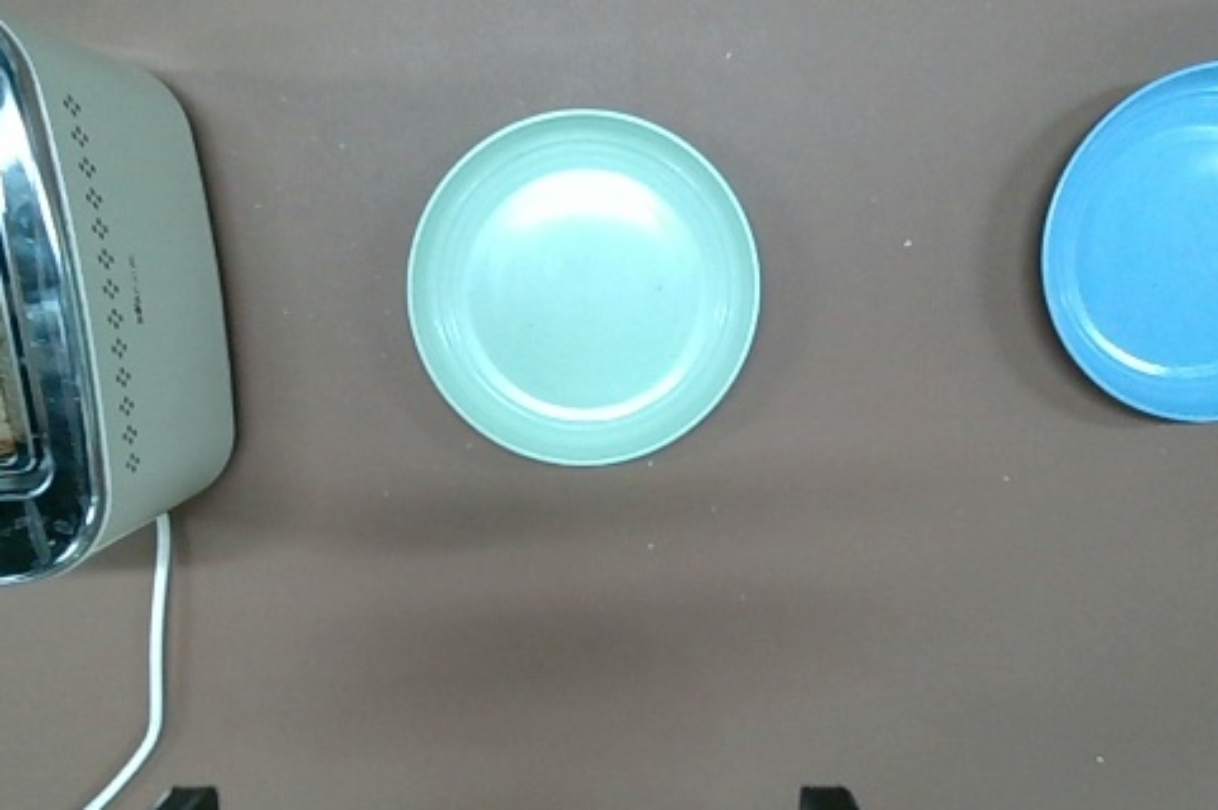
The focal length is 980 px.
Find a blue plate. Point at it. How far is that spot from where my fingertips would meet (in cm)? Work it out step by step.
Where the fingertips would meet: at (513, 806), depth ≈ 16.4 cm
Blue plate: at (1206, 261), depth ≈ 56.3 cm
Ahead = object depth - fingertip depth = 56.3 - 16.4 = 39.9 cm
Right of the fingertips ≈ 37.5 cm
Down from the fingertips ≈ -16.3 cm
Distance = √(ahead² + right² + down²) = √(39.9² + 37.5² + (-16.3)²) = 57.1 cm
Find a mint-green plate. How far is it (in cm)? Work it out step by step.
Pixel: (581, 254)
Opposite edges: (583, 112), (583, 464)
Apparent size = 464 - 112 = 352 px
True size ≈ 19.9 cm
Depth = focal length × true size / apparent size = 980 × 19.9 / 352 = 55.4 cm
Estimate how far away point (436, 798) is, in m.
0.640
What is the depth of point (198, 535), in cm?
61.1
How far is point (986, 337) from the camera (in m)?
0.579
